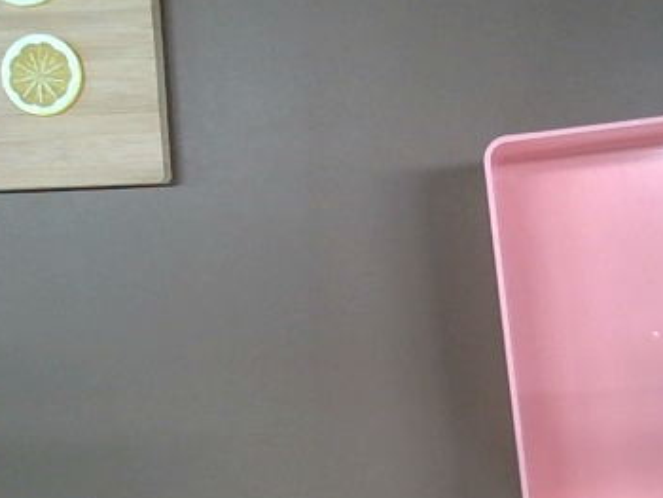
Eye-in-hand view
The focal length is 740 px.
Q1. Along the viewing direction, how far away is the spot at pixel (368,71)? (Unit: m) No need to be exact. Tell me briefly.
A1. It's about 0.57 meters away.

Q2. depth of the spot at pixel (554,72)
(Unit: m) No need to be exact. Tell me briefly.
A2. Depth: 0.55 meters.

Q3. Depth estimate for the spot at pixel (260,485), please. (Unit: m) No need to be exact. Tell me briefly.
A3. Roughly 0.60 meters from the viewpoint.

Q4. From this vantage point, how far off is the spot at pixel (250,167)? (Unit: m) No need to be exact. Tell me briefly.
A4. Somewhere near 0.59 meters.

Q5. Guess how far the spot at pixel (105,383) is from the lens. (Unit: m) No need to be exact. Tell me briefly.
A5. Roughly 0.61 meters.

